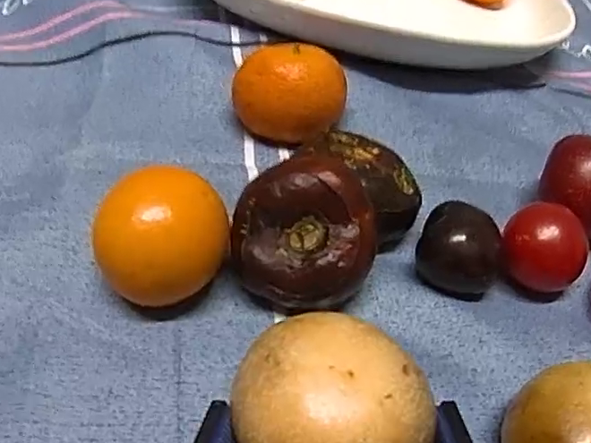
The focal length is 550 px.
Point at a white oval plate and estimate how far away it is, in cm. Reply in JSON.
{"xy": [546, 20], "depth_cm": 31.0}
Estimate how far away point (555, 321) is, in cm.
17.1
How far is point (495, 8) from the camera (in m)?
0.339
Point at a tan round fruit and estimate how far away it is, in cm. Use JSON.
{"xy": [333, 410], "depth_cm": 10.3}
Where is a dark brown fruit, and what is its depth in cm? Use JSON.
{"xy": [304, 242], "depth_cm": 14.6}
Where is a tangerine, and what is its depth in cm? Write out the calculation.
Pixel: (287, 91)
Edge pixels: (231, 89), (347, 100)
Span in pixels = sqrt((347 - 231)^2 + (100 - 89)^2) = 117 px
True span: about 4.4 cm
Depth = focal length * true span / span in pixels = 550 * 4.4 / 117 = 20.7 cm
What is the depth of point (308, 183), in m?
0.145
